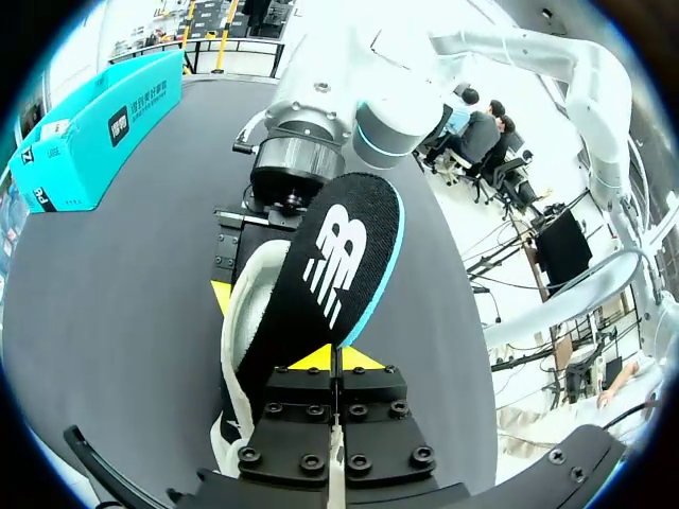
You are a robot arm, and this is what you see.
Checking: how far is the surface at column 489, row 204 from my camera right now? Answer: 285.9 cm.
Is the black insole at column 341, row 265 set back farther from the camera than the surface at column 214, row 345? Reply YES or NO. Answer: NO.
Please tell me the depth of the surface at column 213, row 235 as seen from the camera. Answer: 25.4 cm.
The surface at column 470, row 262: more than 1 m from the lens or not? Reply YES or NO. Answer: YES.
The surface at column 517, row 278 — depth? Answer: 202.2 cm.
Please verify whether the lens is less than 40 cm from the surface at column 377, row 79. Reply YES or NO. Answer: YES.
